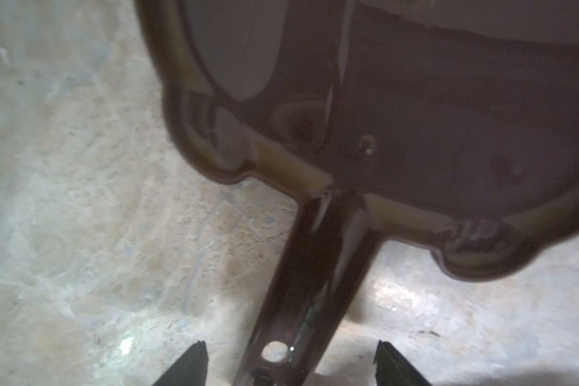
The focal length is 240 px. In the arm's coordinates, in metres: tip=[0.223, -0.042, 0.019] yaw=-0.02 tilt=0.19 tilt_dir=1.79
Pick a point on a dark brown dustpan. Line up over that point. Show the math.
Dark brown dustpan: at (461, 140)
Where the gripper would land: (290, 334)
Error right in the picture ≈ 0.058 m
Error up in the picture ≈ 0.076 m
Picture right, in the arm's axes = (cos(yaw), sin(yaw)) = (cos(-0.02), sin(-0.02)) = (1.000, -0.020)
Picture up, in the arm's axes = (-sin(yaw), cos(yaw)) = (0.020, 1.000)
Move = error right × picture right + error up × picture up = 0.058 × (1.000, -0.020) + 0.076 × (0.020, 1.000) = (0.060, 0.075) m
New position = tip + move = (0.223, -0.042) + (0.060, 0.075) = (0.283, 0.033) m
Length of the move = √(0.060² + 0.075²) = 0.096 m
Lined up to begin with (within 0.02 m)? 0.096 ≥ 0.02, so no
